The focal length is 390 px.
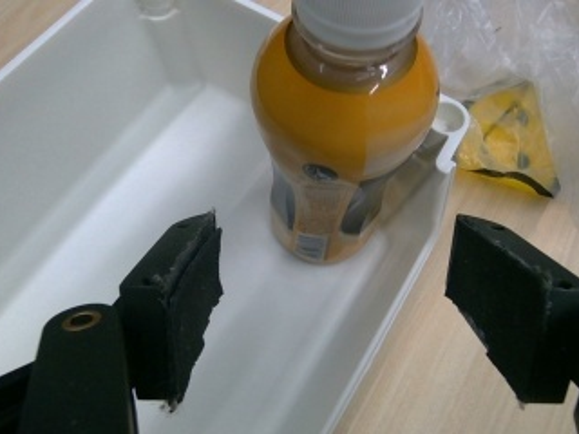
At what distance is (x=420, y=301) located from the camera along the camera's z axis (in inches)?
8.62

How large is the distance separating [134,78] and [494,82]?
0.226m

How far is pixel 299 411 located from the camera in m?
0.198

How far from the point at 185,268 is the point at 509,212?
0.222m

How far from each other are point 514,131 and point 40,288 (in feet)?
1.000

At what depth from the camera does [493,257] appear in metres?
0.081

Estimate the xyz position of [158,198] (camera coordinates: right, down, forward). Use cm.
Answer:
(-8.1, -1.2, 24.4)

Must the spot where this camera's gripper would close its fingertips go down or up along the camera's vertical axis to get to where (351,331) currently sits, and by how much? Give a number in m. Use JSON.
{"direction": "down", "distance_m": 0.054}

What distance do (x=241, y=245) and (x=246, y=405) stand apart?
0.284 feet

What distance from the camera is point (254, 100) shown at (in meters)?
0.121

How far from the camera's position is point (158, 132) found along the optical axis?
26.0 centimetres

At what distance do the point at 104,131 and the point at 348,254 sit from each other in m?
0.166

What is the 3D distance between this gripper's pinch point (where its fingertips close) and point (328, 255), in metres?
0.098

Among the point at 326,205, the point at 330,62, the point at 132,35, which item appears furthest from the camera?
the point at 132,35

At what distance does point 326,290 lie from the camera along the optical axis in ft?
0.727

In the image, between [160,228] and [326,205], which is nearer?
[326,205]

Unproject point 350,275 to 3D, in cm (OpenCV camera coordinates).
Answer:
(3.5, 3.4, 22.4)

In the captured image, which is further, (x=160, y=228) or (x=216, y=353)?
(x=160, y=228)

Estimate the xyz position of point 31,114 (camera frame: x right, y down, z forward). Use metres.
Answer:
(-0.130, -0.051, 0.200)

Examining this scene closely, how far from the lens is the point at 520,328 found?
74 millimetres

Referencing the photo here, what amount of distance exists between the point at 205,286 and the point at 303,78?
60 mm

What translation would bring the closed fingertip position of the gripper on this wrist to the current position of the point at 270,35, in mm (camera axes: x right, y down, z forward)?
(-18, -62, 4)

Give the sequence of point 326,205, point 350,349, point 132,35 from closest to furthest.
point 326,205
point 350,349
point 132,35

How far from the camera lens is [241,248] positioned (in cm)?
23.1

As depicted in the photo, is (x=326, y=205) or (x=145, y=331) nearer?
(x=145, y=331)

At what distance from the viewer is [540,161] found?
24.2cm

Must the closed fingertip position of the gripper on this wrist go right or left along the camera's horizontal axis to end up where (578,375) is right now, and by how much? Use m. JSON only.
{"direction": "right", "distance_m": 0.039}
